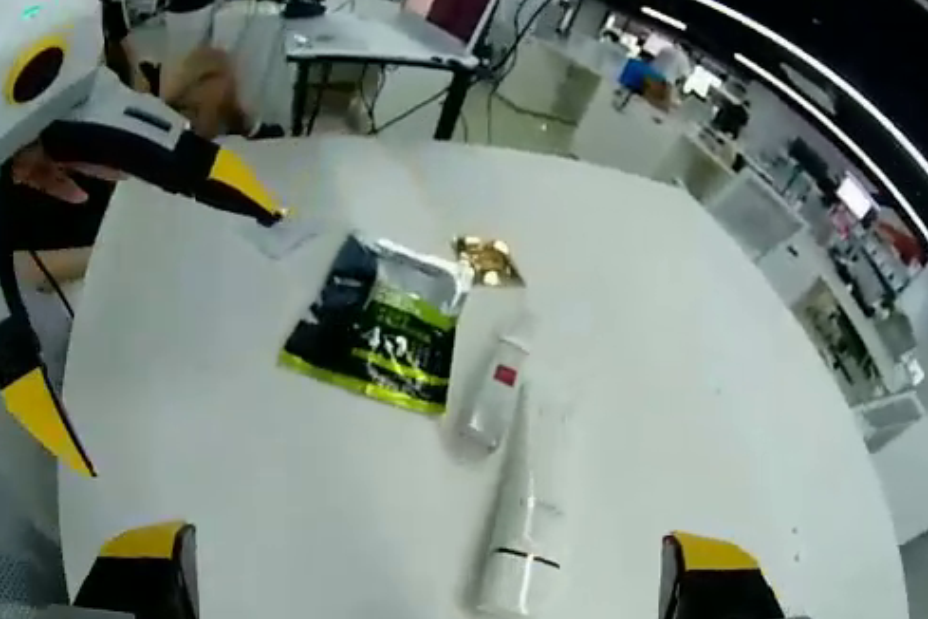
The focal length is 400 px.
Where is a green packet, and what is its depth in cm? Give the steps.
Position in the image: (380, 329)
Endpoints: (311, 302), (455, 340)
Apparent size = sqrt((455 - 311)^2 + (340 - 302)^2) = 149 px
Actual size: about 11.3 cm
Distance = focal length * actual size / apparent size = 400 * 11.3 / 149 = 30.3 cm
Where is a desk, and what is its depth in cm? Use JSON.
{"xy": [693, 371], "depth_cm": 38.5}
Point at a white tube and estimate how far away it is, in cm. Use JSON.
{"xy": [517, 532], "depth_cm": 20.5}
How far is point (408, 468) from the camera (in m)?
0.243
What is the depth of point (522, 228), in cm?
44.6
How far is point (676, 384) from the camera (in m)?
0.363
